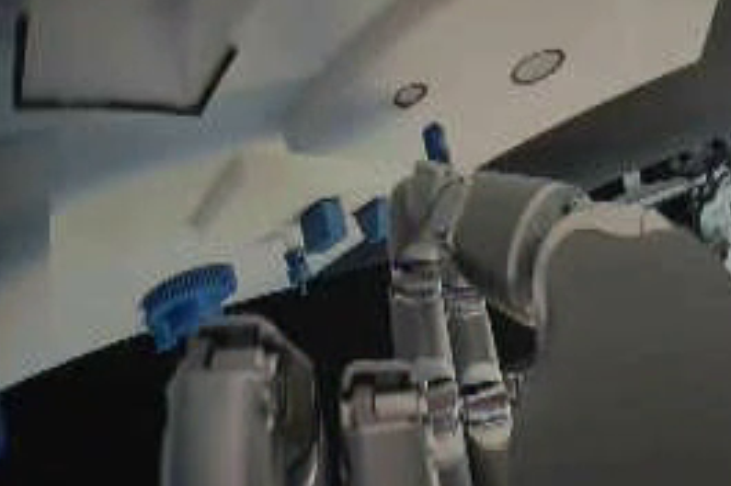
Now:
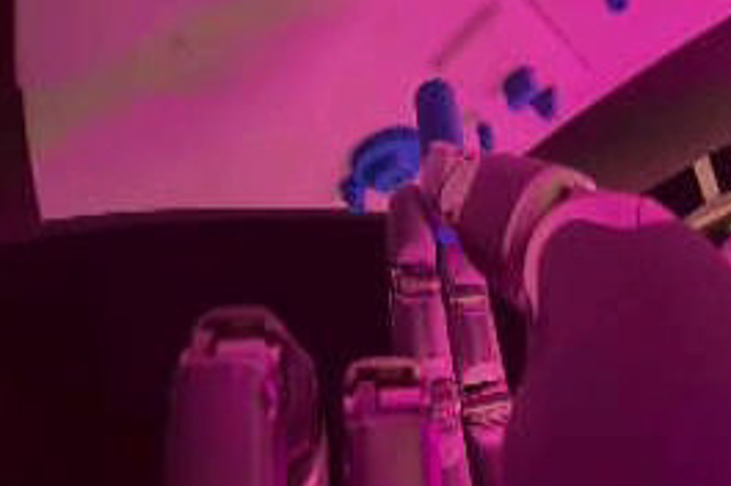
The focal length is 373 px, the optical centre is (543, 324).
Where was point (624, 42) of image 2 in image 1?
[483, 128]
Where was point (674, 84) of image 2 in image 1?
[570, 141]
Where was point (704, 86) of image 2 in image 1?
[612, 136]
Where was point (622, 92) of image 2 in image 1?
[495, 161]
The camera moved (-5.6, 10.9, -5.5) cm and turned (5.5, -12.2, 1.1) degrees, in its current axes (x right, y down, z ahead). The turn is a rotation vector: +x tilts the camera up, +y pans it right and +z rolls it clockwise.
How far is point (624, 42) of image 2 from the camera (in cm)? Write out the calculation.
Match in image 1: (483, 128)
Lens distortion: too large to triangulate
Depth ~ 25.5 cm
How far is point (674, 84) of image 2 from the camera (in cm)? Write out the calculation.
Match in image 1: (570, 141)
Lens distortion: too large to triangulate
Depth ~ 35.1 cm
